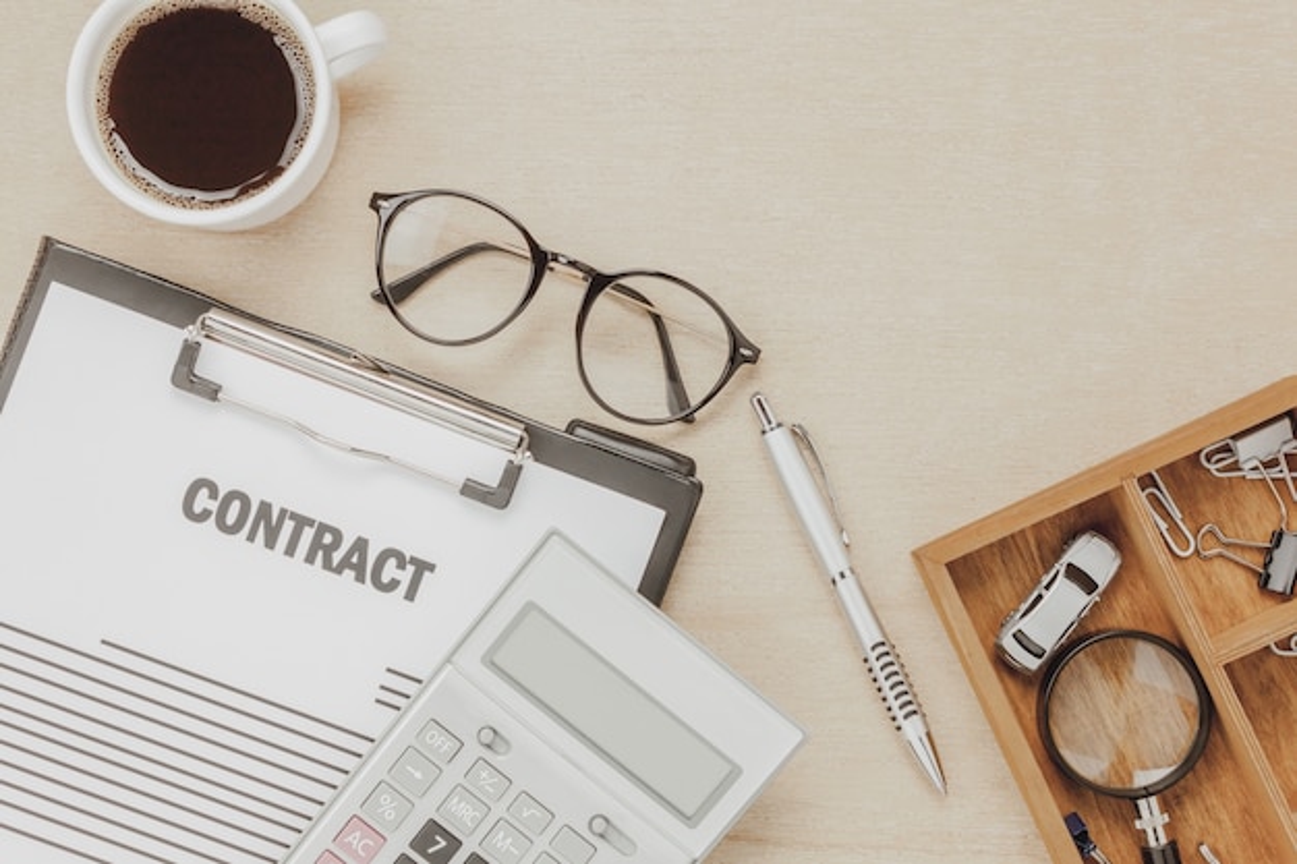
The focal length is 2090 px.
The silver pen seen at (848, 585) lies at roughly 66.6 centimeters from the camera.
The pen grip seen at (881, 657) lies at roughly 66.4 centimeters from the camera.
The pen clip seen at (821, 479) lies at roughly 67.2 centimeters from the camera.
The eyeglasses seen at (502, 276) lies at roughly 67.7 centimeters from the camera.
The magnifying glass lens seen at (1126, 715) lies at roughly 66.2 centimeters from the camera.
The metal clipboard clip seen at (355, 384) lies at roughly 66.3 centimeters from the camera.
